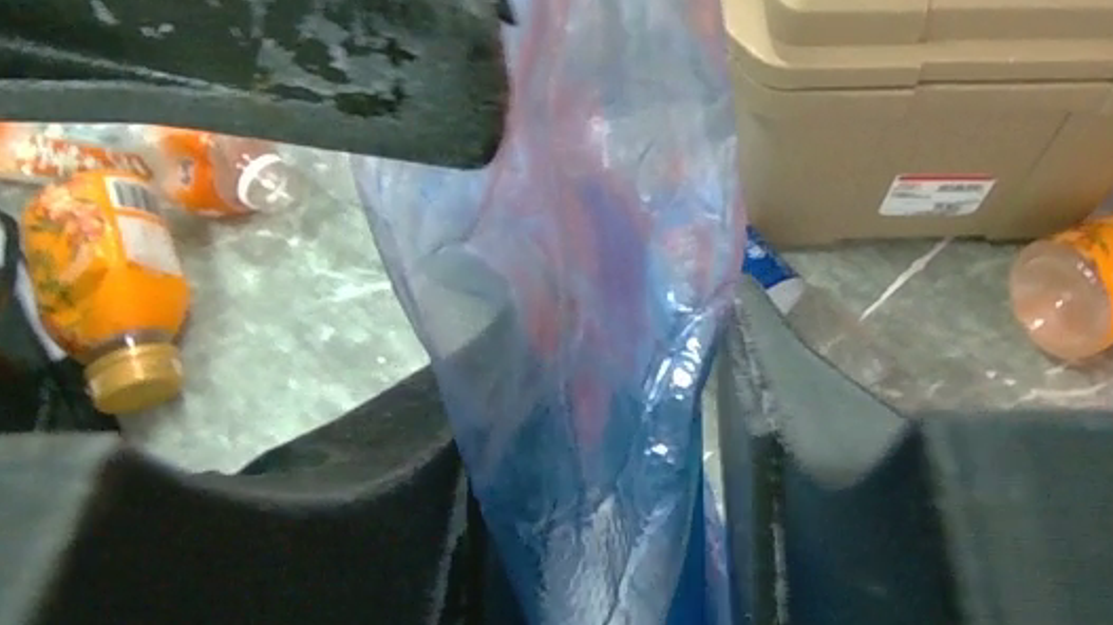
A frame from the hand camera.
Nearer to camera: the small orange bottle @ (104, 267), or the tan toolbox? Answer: The tan toolbox.
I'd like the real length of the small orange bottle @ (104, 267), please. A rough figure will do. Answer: Approx. 0.12 metres.
